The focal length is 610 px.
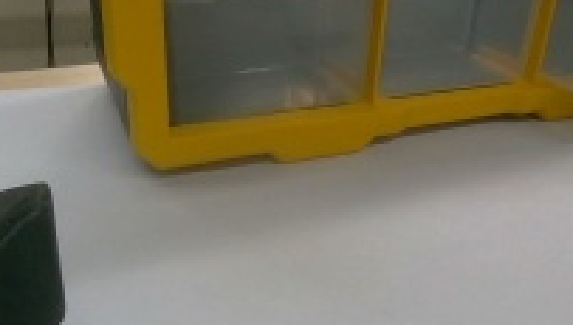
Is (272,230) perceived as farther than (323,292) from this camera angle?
Yes

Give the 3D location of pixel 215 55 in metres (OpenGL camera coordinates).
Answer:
(-0.036, 0.054, -0.310)

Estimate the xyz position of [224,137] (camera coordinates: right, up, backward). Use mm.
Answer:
(-32, 13, -316)

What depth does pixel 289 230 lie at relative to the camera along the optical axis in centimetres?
28.1

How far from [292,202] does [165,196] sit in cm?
6.2

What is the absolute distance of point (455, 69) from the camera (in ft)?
1.234

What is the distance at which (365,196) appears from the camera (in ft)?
1.021

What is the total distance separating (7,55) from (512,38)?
60.78 inches

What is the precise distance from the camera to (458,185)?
326 millimetres

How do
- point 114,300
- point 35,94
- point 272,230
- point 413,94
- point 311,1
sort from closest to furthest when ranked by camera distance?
point 114,300, point 272,230, point 311,1, point 413,94, point 35,94

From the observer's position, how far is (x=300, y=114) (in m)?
0.336

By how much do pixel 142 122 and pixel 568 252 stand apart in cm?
20.7

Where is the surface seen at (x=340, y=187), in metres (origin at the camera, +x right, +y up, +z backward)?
(0.028, -0.013, -0.317)

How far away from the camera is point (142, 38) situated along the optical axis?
0.902ft

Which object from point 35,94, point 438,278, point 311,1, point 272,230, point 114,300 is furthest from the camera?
point 35,94

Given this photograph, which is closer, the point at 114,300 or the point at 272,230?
the point at 114,300

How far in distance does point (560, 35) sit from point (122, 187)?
27.8cm

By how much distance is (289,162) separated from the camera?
337 mm

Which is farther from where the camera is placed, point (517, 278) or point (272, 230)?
point (272, 230)

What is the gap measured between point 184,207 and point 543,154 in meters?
0.215

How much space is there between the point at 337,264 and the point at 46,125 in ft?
0.667

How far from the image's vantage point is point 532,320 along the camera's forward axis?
23.7 cm

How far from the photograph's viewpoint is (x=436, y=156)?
0.352 meters
